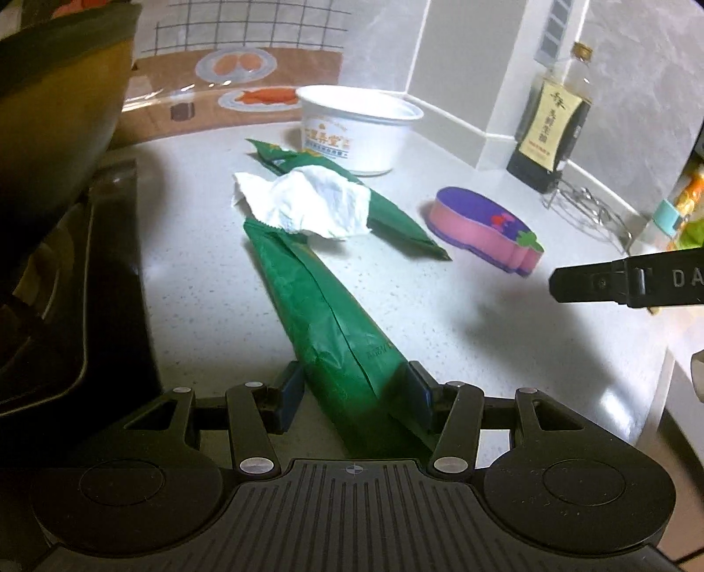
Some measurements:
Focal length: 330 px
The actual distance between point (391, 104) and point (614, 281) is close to 14.0 in.
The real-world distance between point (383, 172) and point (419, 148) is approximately 6.1 in.
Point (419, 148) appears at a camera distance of 18.5 in.
